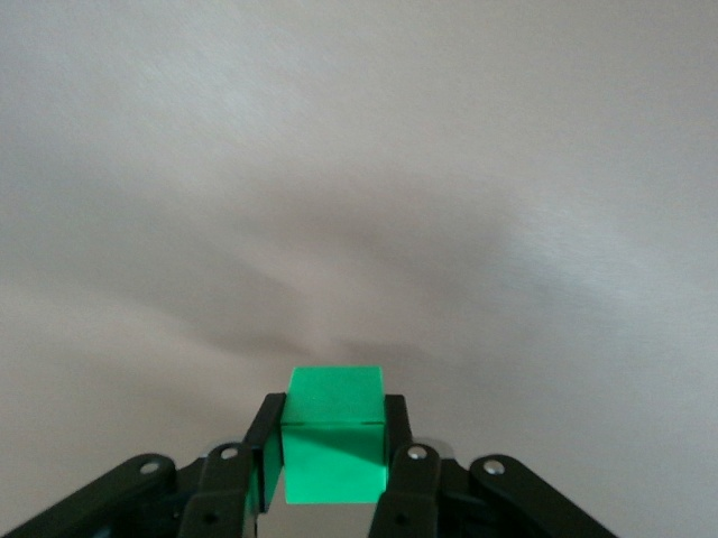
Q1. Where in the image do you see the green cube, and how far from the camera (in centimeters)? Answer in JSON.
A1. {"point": [332, 432], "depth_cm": 13.6}

